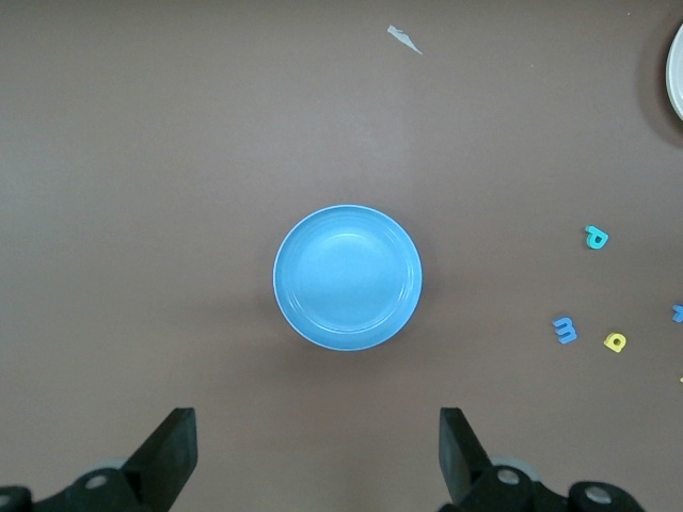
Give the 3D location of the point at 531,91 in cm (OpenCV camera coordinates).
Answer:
(24.8, -22.5, 54.4)

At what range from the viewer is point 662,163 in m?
0.560

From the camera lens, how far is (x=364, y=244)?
0.563 metres

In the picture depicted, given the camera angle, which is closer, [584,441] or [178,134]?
[178,134]

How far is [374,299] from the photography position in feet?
1.876

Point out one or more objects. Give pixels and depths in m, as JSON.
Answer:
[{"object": "blue plate", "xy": [347, 277], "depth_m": 0.569}]

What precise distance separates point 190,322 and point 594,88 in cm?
63.5

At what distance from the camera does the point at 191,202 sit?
55.7 centimetres

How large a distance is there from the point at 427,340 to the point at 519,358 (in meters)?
0.137

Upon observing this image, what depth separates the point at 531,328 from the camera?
0.587 meters

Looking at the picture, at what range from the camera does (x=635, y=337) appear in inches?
23.30

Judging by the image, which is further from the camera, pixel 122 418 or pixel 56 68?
pixel 122 418

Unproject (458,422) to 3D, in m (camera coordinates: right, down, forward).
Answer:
(0.037, 0.053, 0.133)

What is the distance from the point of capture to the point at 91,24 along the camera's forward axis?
1.724ft

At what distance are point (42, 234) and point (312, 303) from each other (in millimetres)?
380

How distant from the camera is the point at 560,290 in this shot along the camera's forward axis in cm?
58.1

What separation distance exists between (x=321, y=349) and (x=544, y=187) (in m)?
0.381
